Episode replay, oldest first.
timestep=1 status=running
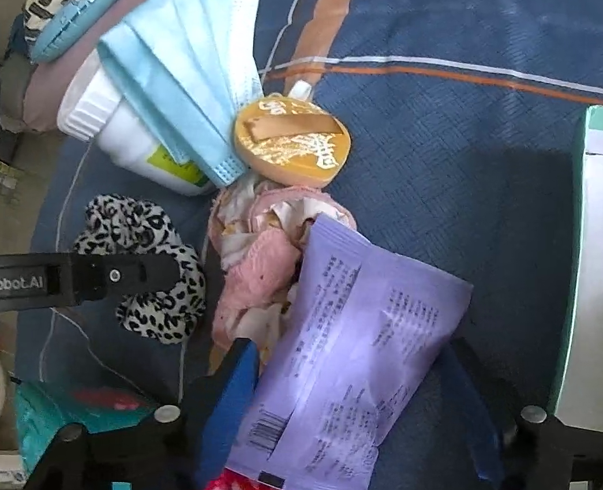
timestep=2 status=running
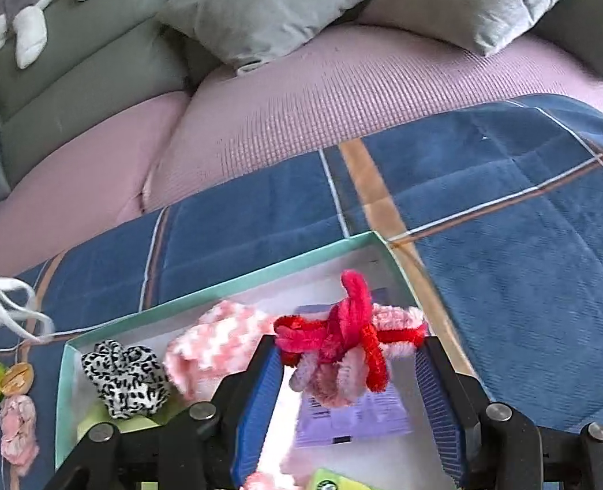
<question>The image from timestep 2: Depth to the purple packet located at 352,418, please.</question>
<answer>17.4 cm</answer>
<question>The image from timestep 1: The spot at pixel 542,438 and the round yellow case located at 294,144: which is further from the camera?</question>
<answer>The round yellow case located at 294,144</answer>
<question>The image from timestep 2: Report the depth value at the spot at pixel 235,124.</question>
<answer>49.0 cm</answer>
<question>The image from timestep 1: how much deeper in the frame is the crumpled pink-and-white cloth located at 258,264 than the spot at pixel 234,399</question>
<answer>4.3 cm</answer>
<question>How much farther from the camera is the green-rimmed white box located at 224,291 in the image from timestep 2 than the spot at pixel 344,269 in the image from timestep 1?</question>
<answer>14.4 cm</answer>
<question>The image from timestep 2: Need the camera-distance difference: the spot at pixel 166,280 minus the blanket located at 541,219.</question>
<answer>9.5 cm</answer>
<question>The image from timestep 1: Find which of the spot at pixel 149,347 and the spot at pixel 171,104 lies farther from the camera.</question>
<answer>The spot at pixel 149,347</answer>
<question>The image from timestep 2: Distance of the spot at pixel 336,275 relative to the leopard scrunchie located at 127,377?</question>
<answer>16.2 cm</answer>
